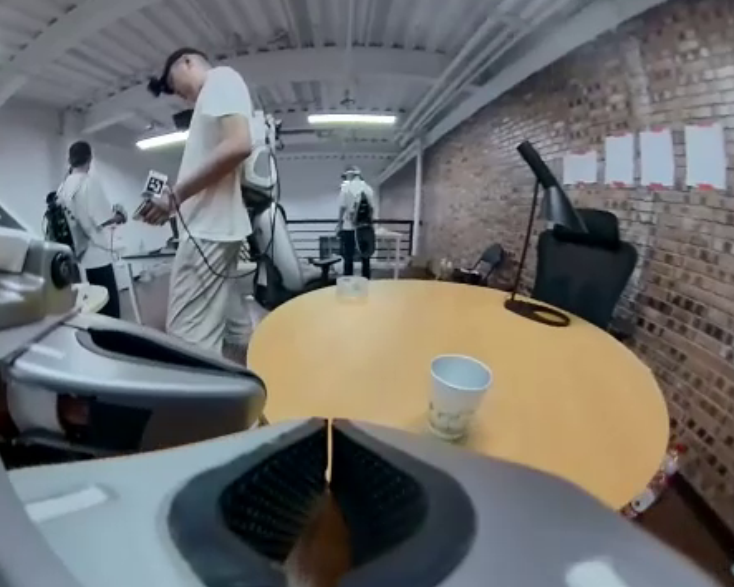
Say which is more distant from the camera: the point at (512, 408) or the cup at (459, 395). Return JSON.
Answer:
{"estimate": "point at (512, 408)"}
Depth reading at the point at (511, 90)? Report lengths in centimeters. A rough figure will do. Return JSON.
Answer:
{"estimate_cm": 195}
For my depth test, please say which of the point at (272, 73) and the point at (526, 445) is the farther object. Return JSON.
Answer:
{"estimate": "point at (272, 73)"}
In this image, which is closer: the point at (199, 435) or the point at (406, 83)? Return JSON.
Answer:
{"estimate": "point at (199, 435)"}
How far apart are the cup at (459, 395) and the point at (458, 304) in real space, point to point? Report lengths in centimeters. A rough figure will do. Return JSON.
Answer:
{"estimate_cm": 59}
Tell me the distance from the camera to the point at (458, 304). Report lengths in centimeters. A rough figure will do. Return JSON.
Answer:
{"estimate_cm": 82}
